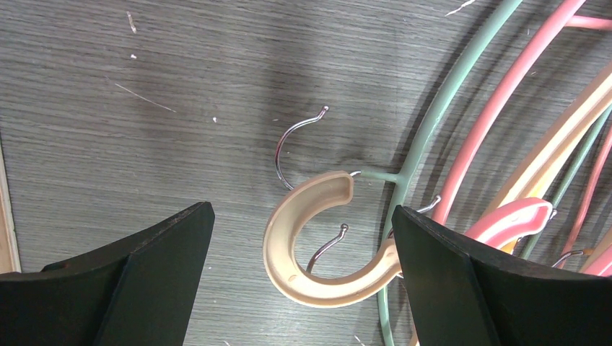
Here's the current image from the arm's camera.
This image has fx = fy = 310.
> What's the range from the camera to the hook at (430, 205)?
[A] 21cm
[B] 8cm
[C] 13cm
[A]
> What's the left-right separation from the fingertips to the hook at (430, 205)?
[A] left: 9cm
[B] right: 9cm
[B]
